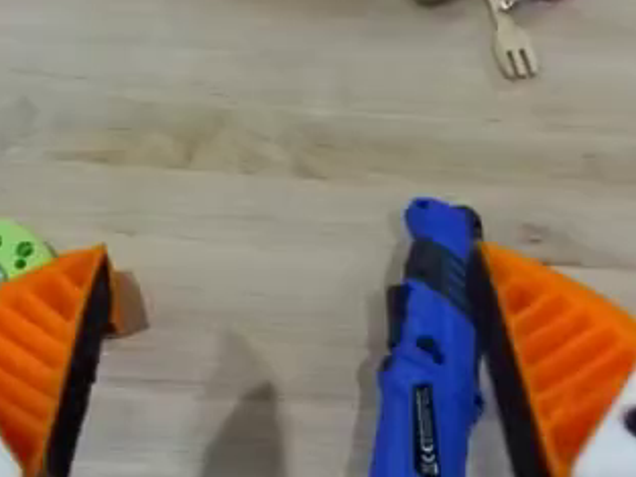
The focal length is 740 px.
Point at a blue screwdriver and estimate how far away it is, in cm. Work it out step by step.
Position in the image: (429, 396)
Edge pixels: (381, 394), (482, 403)
Apparent size = sqrt((482 - 381)^2 + (403 - 394)^2) = 101 px
Actual size: about 5.0 cm
Distance = focal length * actual size / apparent size = 740 * 5.0 / 101 = 36.6 cm
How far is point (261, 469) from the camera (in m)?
0.391
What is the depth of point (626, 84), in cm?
48.2
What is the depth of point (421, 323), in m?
0.382
